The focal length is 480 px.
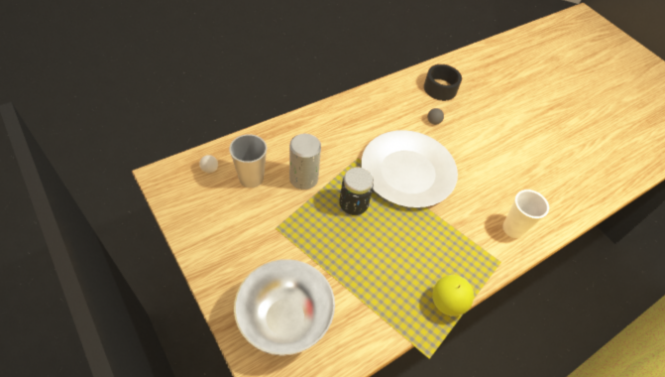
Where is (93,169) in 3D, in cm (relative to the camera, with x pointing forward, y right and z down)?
(193.5, -94.4, -7.6)

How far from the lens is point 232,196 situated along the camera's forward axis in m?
1.054

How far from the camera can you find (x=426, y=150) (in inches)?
45.83

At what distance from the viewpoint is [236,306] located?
845mm

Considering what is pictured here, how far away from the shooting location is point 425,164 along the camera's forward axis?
1.145 m

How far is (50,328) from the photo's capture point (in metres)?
1.560

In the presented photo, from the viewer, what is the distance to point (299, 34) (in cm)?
253.9

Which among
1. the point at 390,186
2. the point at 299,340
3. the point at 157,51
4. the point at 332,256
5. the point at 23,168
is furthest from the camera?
the point at 157,51

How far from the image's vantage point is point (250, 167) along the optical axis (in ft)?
3.268

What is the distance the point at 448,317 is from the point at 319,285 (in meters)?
0.262

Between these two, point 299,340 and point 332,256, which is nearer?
point 299,340

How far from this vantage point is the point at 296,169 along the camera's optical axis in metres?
1.021

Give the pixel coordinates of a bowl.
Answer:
[284,307]

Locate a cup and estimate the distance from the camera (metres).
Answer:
[249,152], 1.058 metres

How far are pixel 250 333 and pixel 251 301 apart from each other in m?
0.065

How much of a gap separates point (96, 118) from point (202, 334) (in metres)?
1.097

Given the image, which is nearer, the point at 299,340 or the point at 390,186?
the point at 299,340

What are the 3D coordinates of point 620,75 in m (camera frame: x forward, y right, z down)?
(1.415, 0.873, -0.340)

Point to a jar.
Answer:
[356, 190]

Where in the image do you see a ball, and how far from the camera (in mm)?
[208,164], 1058 mm

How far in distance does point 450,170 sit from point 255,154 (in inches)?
17.93
